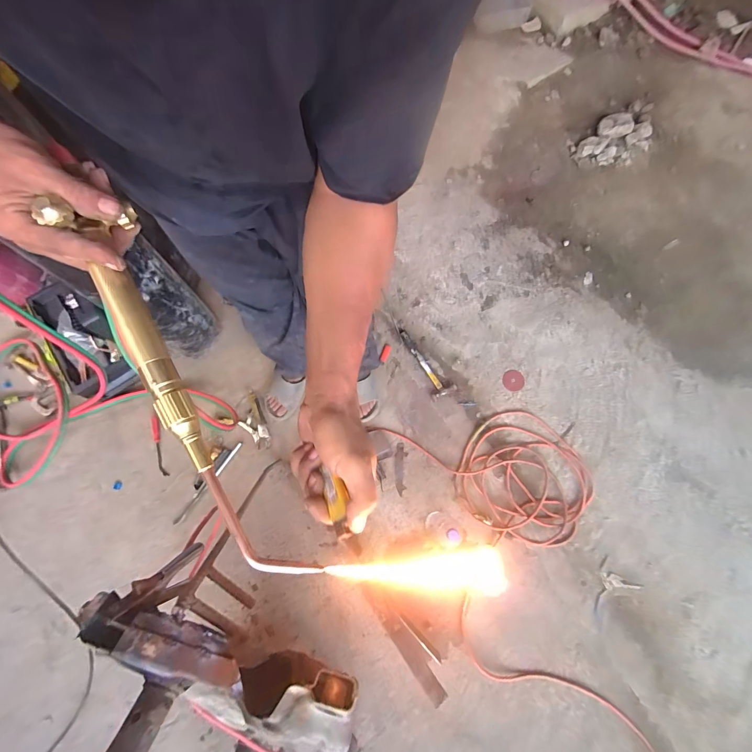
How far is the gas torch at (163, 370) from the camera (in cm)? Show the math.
Edge pixels: (52, 198), (289, 574)
Actual size across the line of sight ≈ 35.5 cm
Apparent size = √((289 - 52)² + (574 - 198)²) = 444 px
Focal length ≈ 350 px
Distance = focal length × actual size / apparent size = 350 × 35.5 / 444 = 28.0 cm
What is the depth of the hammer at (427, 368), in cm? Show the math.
Edge pixels: (396, 329), (453, 393)
Actual size across the line of sight ≈ 31.5 cm
Apparent size = √((453 - 396)² + (393 - 329)²) = 86 px
Distance = focal length × actual size / apparent size = 350 × 31.5 / 86 = 128.2 cm
